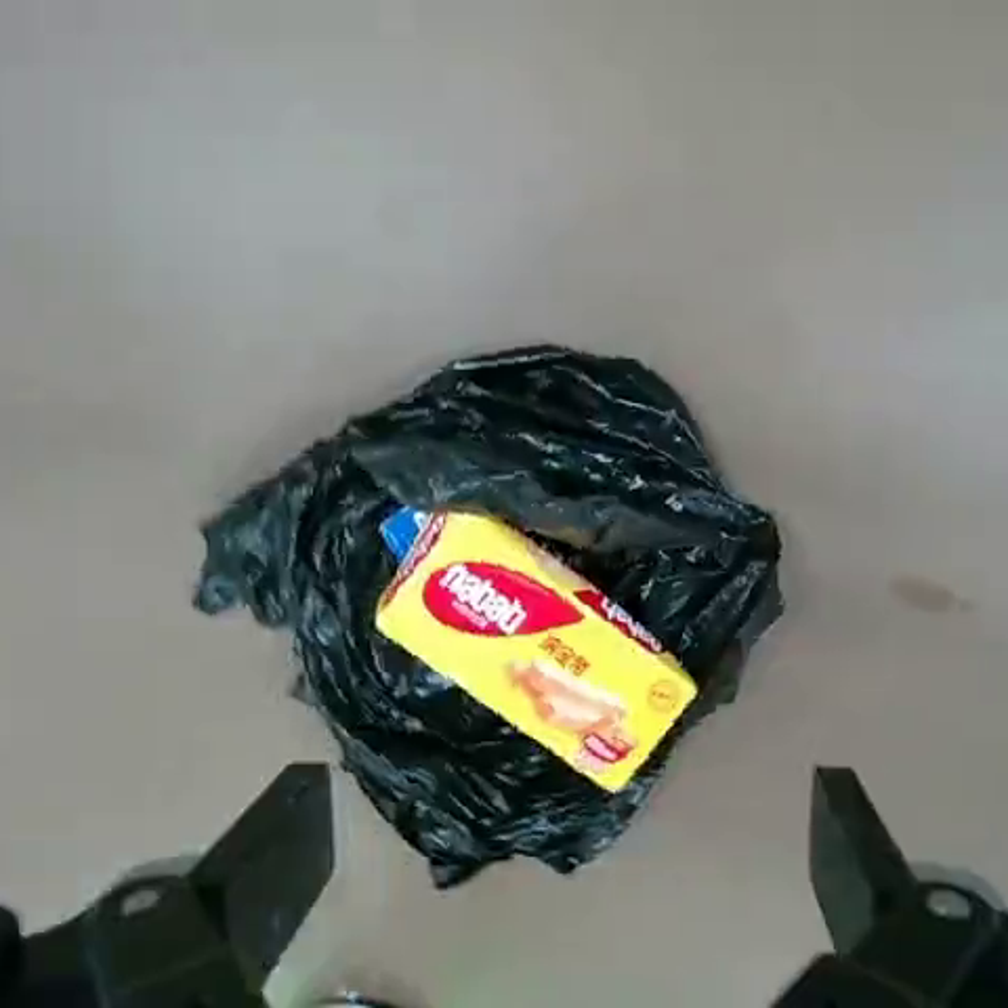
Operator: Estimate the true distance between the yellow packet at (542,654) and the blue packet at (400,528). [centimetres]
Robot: 12.6cm.
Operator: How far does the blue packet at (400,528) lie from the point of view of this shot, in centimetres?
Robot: 54.1cm.
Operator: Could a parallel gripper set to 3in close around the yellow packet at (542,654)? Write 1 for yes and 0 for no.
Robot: 0
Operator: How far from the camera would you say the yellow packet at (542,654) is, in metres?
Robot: 0.533m.
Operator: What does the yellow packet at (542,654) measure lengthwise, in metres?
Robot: 0.210m.
